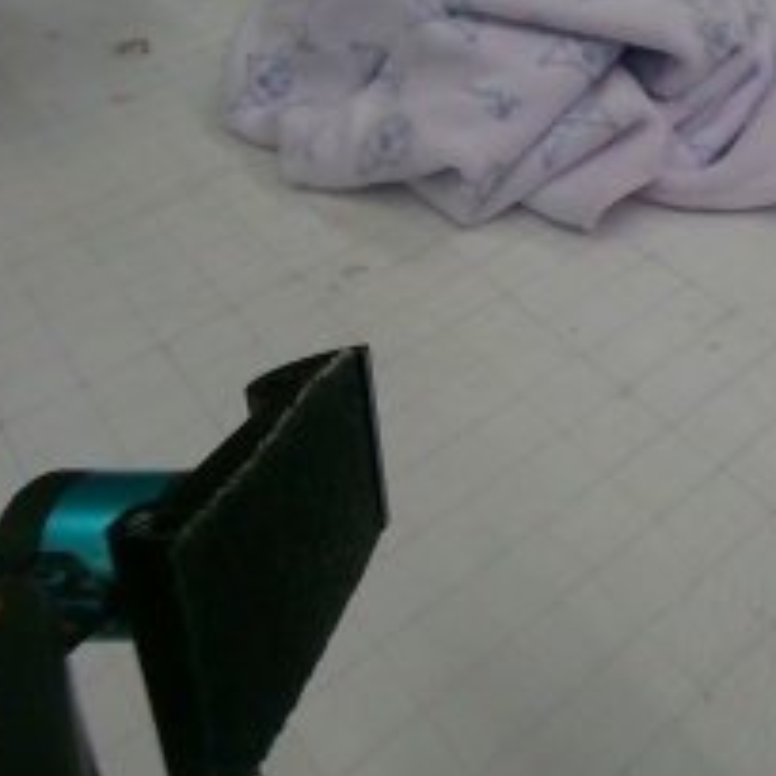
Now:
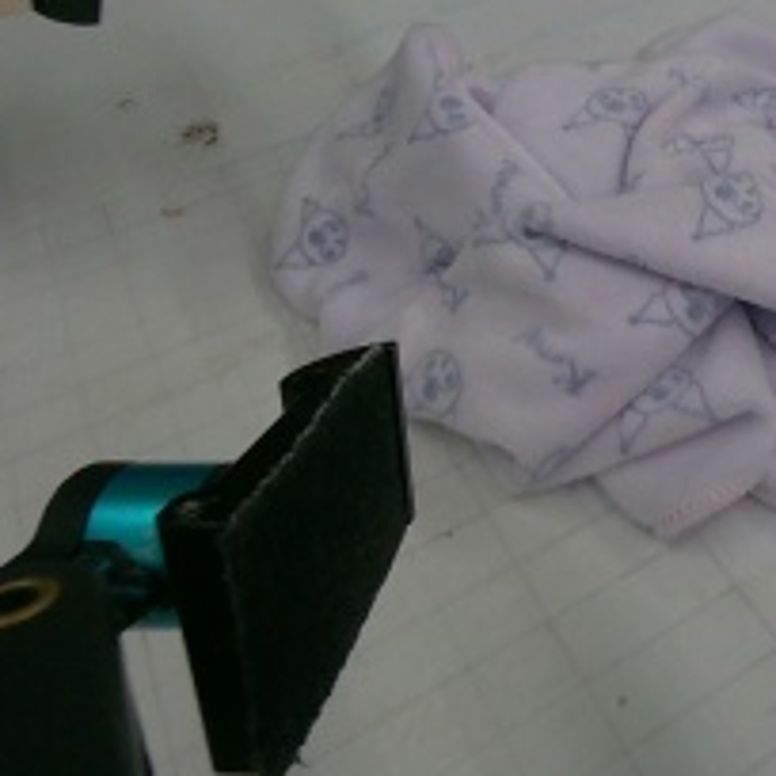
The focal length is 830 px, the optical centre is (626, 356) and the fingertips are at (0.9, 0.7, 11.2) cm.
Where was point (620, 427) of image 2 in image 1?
[542, 147]
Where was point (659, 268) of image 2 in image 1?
[557, 23]
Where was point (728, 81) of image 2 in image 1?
out of view
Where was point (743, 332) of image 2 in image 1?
[629, 80]
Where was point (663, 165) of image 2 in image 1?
out of view
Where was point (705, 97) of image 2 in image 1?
out of view
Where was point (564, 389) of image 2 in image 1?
[495, 116]
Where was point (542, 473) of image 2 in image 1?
[484, 189]
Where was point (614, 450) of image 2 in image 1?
[540, 166]
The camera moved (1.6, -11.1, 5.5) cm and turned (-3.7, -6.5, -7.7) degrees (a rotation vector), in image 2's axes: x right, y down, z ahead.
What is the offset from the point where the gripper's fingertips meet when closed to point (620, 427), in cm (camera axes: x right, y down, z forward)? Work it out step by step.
In image 1: (542, 147)
Lens distortion: small
Without the rotation = (542, 147) rotated by (3.7, 6.5, 7.7) degrees = (668, 87)
Parallax in y = 87 − 427 = -340 px
Pixels from centre = 87 − 356 = -269 px
Depth = (focal length × move down − pixels from centre × move ahead) / parallax = (830 × (-11.1) − (-269) × 5.5) / (-340) = (-9213 − (-1479.5)) / (-340) = -7733.5 / (-340) = 22.7 cm
Right of the camera = (x − centre x) × depth / focal length = (620 − 626) × 22.7 / 830 = -0.2 cm
Down from the camera = (y − centre y) × depth / focal length = (427 − 356) × 22.7 / 830 = 1.9 cm
Offset = (right, down, depth) − fingertips = (-0.2, 1.9, 22.7) − (0.9, 0.7, 11.2) = (-1.1, 1.2, 11.5) cm
Between the fingers? no
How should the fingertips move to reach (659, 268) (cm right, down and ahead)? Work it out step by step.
In image 1: (557, 23)
Lens distortion: small
Without the rotation = (557, 23) rotated by (3.7, 6.5, 7.7) degrees = (701, -41)
Parallax in y = -41 − 268 = -309 px
Pixels from centre = -41 − 356 = -397 px
Depth = (focal length × move down − pixels from centre × move ahead) / parallax = (830 × (-11.1) − (-397) × 5.5) / (-309) = (-9213 − (-2183.5)) / (-309) = -7029.5 / (-309) = 22.7 cm
Right of the camera = (x − centre x) × depth / focal length = (659 − 626) × 22.7 / 830 = 0.9 cm
Down from the camera = (y − centre y) × depth / focal length = (268 − 356) × 22.7 / 830 = -2.4 cm
Offset = (right, down, depth) − fingertips = (0.9, -2.4, 22.7) − (0.9, 0.7, 11.2) = (0.0, -3.1, 11.5) cm
Between the fingers? no
